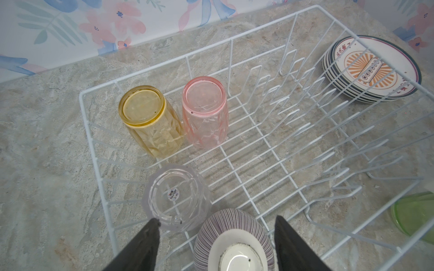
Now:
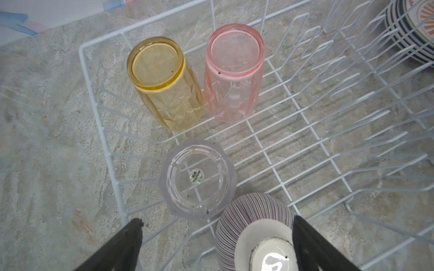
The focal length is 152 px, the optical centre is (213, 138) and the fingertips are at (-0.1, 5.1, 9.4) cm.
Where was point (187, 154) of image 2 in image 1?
[166, 176]
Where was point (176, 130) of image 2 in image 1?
[160, 156]
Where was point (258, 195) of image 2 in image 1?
[230, 210]
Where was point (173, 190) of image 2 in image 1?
[154, 207]
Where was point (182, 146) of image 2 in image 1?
[162, 170]
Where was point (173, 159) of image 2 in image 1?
[155, 181]
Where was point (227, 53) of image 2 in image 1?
[198, 97]
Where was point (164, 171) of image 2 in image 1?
[147, 192]
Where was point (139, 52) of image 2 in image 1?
[128, 97]
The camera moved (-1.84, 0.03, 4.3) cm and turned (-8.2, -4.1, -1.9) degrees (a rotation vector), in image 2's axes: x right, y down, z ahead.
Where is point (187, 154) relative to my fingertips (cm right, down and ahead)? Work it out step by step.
Match in image 1: (166, 176)
Lens distortion: small
Without the rotation = (166, 176) rotated by (8.2, 4.1, 1.9) degrees = (178, 152)
Shift in x = 178 - 187 = -9 px, too small to triangulate
Depth by eye ~ 13.8 cm
Right of the camera ~ -2.3 cm
Down from the camera ~ 1.3 cm
From the fingertips = (right, down, depth) - fingertips = (-2.3, 1.3, 13.8) - (-0.1, 5.1, 9.4) = (-2.2, -3.8, 4.4) cm
Would the fingertips close on that exact spot? no
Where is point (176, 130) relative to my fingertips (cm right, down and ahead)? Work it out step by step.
Match in image 1: (160, 156)
Lens distortion: small
Without the rotation = (160, 156) rotated by (8.2, 4.1, 1.9) degrees = (172, 132)
Shift in x = 172 - 176 = -4 px, too small to triangulate
Depth by eye ~ 23.1 cm
Right of the camera = (x - centre x) * depth / focal length = (176 - 213) * 23.1 / 152 = -5.6 cm
Down from the camera = (y - centre y) * depth / focal length = (130 - 138) * 23.1 / 152 = -1.2 cm
From the fingertips = (right, down, depth) - fingertips = (-5.6, -1.2, 23.1) - (-0.1, 5.1, 9.4) = (-5.5, -6.3, 13.7) cm
Would the fingertips close on that exact spot? no
